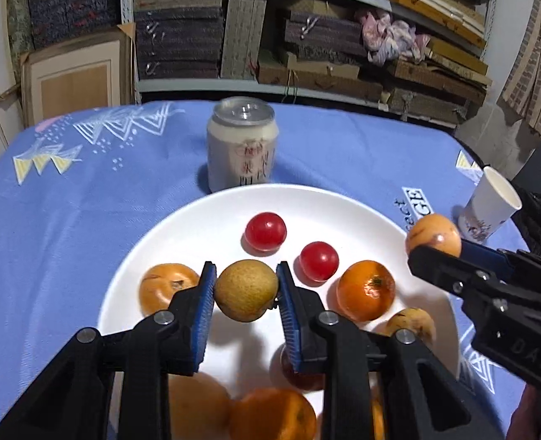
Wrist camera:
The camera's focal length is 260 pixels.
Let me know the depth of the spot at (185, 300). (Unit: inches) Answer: about 3.6 inches
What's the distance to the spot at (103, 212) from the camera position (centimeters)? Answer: about 21.6 centimeters
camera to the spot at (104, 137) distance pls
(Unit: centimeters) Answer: about 29.1 centimeters
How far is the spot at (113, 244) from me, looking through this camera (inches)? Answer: about 7.8 inches
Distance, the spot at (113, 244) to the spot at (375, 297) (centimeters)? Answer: about 21.5 centimeters
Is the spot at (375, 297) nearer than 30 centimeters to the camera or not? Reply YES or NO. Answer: YES
